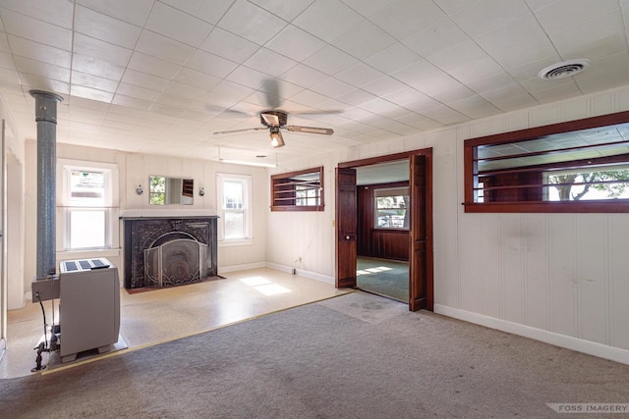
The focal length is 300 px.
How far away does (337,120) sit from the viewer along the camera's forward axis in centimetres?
366

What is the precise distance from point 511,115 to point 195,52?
328cm

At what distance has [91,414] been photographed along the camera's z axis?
196cm

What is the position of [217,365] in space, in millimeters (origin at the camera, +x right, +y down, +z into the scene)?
(-834, 1346, 2588)

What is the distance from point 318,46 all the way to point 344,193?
345 cm

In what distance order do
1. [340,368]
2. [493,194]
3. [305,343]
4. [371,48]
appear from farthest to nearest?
1. [493,194]
2. [305,343]
3. [340,368]
4. [371,48]

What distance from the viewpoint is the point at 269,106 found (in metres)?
3.17

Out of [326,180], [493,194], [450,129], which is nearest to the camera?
[450,129]

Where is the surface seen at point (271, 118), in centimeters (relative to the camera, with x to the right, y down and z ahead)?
(-47, -99, 327)

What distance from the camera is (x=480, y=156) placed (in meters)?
5.05

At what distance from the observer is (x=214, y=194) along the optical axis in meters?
6.57

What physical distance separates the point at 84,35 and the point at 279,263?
18.3ft

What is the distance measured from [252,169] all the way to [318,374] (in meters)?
5.44

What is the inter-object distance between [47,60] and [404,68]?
2.64 m

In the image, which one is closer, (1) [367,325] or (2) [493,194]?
(1) [367,325]

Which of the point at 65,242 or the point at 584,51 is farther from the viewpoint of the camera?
the point at 65,242

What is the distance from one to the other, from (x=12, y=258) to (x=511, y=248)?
6.40 m

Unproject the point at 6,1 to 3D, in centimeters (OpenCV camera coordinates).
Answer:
(-160, -108, 156)

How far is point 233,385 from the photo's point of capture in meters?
2.30

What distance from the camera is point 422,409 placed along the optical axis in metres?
2.02

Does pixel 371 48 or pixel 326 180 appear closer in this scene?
pixel 371 48

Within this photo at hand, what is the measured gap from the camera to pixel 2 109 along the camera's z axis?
285 centimetres

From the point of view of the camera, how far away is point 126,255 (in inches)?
208
